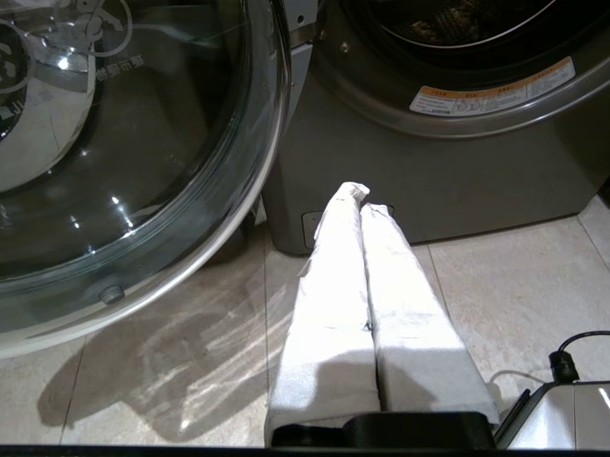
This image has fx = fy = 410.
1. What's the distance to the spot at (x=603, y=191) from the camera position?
about 834 millimeters
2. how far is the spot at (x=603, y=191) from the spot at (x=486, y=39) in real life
about 471 millimeters
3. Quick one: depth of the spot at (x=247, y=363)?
about 696 millimeters
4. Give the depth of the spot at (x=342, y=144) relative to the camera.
about 581 millimeters
